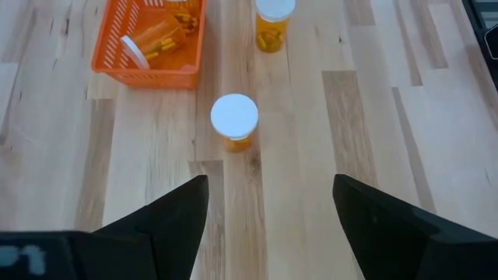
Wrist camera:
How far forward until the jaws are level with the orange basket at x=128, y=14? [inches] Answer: Roughly 10.1 in.
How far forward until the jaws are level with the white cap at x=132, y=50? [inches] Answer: Roughly 8.1 in.
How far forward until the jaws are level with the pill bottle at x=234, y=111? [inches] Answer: Roughly 5.5 in.
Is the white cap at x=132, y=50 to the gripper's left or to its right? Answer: The white cap at x=132, y=50? left.
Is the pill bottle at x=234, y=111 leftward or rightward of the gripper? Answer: Left for the pill bottle at x=234, y=111.
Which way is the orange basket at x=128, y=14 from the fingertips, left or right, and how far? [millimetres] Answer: 167 mm left, roughly.
